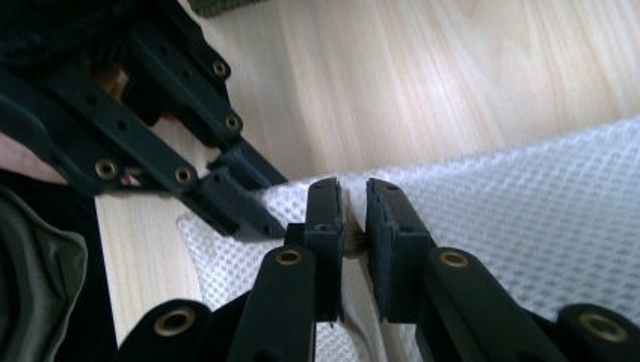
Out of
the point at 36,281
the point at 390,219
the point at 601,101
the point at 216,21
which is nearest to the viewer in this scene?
the point at 390,219

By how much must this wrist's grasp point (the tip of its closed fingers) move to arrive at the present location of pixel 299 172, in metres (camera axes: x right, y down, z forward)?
(-0.020, -0.011, 0.067)

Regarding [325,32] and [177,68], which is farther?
[325,32]

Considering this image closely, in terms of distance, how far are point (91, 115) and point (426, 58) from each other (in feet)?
0.52

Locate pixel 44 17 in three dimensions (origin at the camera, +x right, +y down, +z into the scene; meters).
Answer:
(-0.076, -0.045, 0.090)

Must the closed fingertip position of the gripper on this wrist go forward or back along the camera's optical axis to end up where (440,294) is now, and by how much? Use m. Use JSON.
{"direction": "back", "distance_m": 0.052}

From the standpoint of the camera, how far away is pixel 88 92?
97 millimetres

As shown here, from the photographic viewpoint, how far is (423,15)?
0.18 metres

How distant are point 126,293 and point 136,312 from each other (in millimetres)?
12

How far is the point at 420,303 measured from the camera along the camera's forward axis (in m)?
0.07

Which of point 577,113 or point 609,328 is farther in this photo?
point 577,113

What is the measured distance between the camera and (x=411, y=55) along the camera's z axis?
0.18 meters

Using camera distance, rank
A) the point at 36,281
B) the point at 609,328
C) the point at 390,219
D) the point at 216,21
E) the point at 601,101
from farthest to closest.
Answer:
1. the point at 36,281
2. the point at 216,21
3. the point at 601,101
4. the point at 390,219
5. the point at 609,328

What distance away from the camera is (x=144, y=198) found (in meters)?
0.19

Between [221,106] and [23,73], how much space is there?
0.06m

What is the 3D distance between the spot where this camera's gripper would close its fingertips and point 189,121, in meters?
0.07

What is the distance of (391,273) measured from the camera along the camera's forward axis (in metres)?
0.07

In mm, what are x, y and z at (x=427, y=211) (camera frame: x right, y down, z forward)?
(40, 11, 120)

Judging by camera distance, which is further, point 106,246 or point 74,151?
point 106,246

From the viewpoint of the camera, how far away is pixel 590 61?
169 mm

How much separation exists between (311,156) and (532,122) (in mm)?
116

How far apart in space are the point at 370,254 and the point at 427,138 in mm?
102

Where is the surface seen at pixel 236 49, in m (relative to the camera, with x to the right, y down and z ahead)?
(-0.049, -0.077, 0.192)

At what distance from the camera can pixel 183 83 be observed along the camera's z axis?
0.12 metres

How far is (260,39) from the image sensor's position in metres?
0.19

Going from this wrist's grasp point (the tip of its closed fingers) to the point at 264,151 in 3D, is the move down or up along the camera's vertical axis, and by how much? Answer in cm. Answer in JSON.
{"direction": "up", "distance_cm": 2.3}
